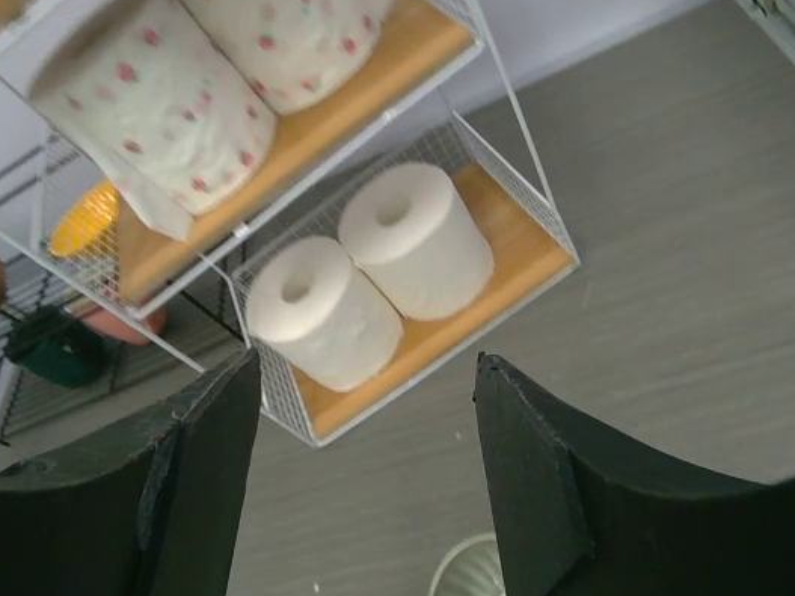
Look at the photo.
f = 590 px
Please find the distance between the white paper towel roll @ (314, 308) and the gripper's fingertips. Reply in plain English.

That's about 35.1 cm.

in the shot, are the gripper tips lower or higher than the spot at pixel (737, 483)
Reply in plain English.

In the shot, the gripper tips appear higher than the spot at pixel (737, 483).

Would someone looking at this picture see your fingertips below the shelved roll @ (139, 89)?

Yes.

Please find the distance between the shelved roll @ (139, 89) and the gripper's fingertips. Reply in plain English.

That's about 26.5 cm.

